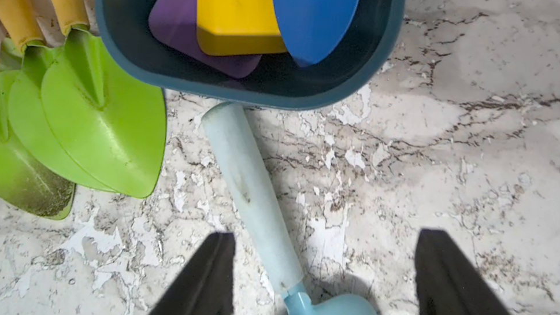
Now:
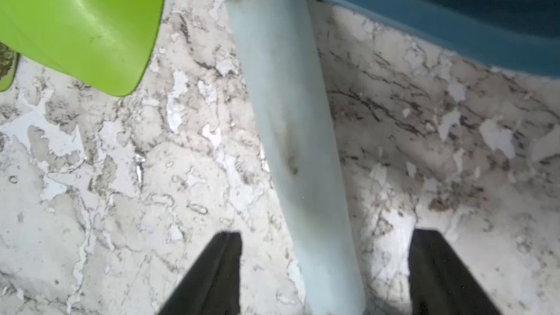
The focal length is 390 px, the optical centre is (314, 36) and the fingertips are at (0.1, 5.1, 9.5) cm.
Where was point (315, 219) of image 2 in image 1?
[263, 226]
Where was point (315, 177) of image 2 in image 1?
[261, 203]
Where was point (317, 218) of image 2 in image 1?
[265, 226]
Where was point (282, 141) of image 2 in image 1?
[240, 186]
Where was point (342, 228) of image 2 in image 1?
[280, 229]
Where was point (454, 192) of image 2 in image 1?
[341, 197]
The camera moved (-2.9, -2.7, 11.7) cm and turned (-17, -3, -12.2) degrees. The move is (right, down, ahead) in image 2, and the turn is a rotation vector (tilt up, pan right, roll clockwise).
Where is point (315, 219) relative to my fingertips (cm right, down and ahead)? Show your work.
In image 1: (263, 226)
Lens distortion: small
With the camera's turn undone = (263, 226) rotated by (17, 3, 12.2) degrees = (263, 86)
Parallax in y = 86 − 219 = -133 px
Pixels from centre = 86 − 36 = 50 px
Depth = (focal length × move down − pixels from centre × move ahead) / parallax = (390 × (-2.7) − 50 × 11.7) / (-133) = (-1053 − 585) / (-133) = -1638 / (-133) = 12.3 cm
Right of the camera ≈ 0.0 cm
Down from the camera ≈ 5.4 cm
From the fingertips = (right, down, depth) − fingertips = (0.0, 5.4, 12.3) − (0.1, 5.1, 9.5) = (-0.1, 0.3, 2.8) cm
Would closing now pinch that exact spot? no
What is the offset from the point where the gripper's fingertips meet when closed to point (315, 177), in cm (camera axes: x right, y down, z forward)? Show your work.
In image 1: (261, 203)
Lens distortion: small, but non-square pixels can throw off triangulation
Depth by eye ≈ 11.6 cm
Right of the camera ≈ 0.0 cm
Down from the camera ≈ 3.9 cm
From the fingertips = (right, down, depth) − fingertips = (0.0, 3.9, 11.6) − (0.1, 5.1, 9.5) = (-0.1, -1.2, 2.1) cm
Would closing now pinch that exact spot? no
